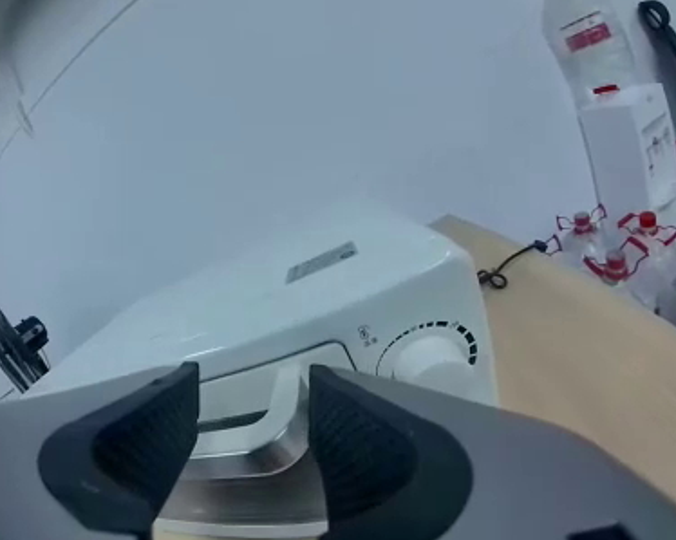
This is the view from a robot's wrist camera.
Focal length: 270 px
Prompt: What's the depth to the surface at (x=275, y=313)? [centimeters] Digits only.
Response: 15.0

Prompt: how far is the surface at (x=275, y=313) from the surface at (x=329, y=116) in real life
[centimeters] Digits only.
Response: 92.1

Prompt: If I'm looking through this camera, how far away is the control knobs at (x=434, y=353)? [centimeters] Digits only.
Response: 13.3

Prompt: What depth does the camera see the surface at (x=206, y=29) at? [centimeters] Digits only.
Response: 70.9

